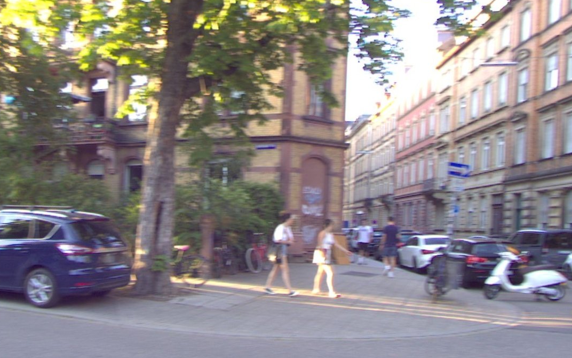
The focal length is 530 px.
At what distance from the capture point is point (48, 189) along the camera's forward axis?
14.8 meters

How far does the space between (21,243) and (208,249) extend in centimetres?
551

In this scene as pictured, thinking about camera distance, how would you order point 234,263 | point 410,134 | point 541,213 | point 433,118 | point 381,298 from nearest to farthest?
1. point 381,298
2. point 234,263
3. point 541,213
4. point 433,118
5. point 410,134

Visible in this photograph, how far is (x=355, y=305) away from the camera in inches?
401

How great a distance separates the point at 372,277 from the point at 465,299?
10.9 ft

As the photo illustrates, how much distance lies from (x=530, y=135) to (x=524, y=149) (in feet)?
2.58

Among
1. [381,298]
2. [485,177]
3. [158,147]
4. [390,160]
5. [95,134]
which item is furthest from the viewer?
[390,160]

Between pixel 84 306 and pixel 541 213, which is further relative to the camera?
pixel 541 213

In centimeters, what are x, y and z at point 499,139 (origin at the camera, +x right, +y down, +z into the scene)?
(1346, -235, 3685)

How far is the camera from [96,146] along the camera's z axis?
859 inches

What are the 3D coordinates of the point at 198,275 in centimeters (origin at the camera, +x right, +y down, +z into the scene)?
(-219, 231, 1286)

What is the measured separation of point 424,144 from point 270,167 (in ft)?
111

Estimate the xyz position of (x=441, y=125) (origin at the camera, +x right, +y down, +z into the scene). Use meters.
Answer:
(12.61, -4.14, 46.83)

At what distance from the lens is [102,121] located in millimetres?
22609

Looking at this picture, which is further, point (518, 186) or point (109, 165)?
point (518, 186)

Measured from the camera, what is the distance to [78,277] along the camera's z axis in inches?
329

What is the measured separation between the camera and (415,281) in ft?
49.1

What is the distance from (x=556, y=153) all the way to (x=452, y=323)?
23236 millimetres

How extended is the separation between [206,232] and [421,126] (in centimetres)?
4222

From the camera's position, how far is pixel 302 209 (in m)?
20.8

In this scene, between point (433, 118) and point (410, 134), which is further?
point (410, 134)

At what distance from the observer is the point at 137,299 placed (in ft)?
30.8

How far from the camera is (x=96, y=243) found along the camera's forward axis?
8.64 meters
